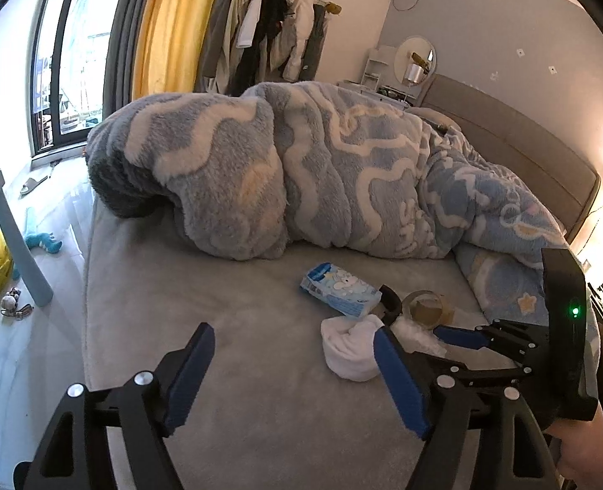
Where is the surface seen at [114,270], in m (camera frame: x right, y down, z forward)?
(-0.183, 0.022, 0.202)

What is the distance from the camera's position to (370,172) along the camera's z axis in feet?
0.972

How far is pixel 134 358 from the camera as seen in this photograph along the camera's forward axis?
14.5 cm

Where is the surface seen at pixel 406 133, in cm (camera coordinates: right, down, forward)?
(17.0, -18.2, 36.3)

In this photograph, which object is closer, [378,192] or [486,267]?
[378,192]

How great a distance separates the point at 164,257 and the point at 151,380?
19.1 cm

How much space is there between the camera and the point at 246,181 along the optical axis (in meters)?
0.191

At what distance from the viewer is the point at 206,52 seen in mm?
1154

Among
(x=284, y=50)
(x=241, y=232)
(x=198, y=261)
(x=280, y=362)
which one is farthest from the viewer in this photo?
(x=284, y=50)

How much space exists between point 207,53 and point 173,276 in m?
1.570

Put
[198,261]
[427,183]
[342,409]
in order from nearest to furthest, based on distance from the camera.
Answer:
[342,409]
[198,261]
[427,183]

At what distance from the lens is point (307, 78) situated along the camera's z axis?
5.371 ft

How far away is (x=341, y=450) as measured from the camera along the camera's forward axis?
12.9cm

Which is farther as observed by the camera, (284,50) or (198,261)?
(284,50)

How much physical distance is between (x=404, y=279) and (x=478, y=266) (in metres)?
0.153

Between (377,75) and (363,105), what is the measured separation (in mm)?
2255

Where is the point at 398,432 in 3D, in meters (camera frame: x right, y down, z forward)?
(0.075, 0.140, 0.146)

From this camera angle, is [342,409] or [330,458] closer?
[330,458]

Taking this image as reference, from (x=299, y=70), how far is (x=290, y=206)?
183.0 centimetres

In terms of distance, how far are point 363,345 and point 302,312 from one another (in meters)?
0.070

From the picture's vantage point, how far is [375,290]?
10.23 inches

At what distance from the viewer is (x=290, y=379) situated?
6.66 inches

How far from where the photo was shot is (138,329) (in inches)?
6.45
